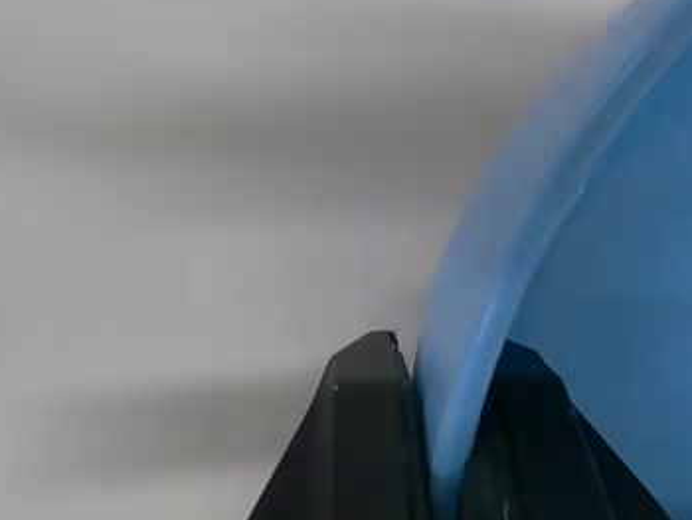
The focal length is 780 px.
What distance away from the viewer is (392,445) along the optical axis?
0.220 feet

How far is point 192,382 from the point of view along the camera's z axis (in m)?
0.132

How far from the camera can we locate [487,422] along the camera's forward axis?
0.071 meters

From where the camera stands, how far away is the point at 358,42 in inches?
5.63

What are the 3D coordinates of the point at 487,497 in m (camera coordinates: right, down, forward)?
(0.012, 0.020, 0.066)

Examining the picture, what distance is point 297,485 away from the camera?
0.066 meters

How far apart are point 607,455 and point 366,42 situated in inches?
3.78

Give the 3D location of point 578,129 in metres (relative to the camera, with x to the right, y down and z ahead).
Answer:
(0.018, -0.010, 0.061)

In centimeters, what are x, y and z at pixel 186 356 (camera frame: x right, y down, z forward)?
(-2.7, 1.7, 13.3)

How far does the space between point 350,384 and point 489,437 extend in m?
0.013

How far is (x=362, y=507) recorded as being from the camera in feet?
0.204

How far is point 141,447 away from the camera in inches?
5.05

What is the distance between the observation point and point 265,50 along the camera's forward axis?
0.459ft

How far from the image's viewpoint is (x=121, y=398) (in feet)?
0.424

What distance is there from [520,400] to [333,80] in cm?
8.5
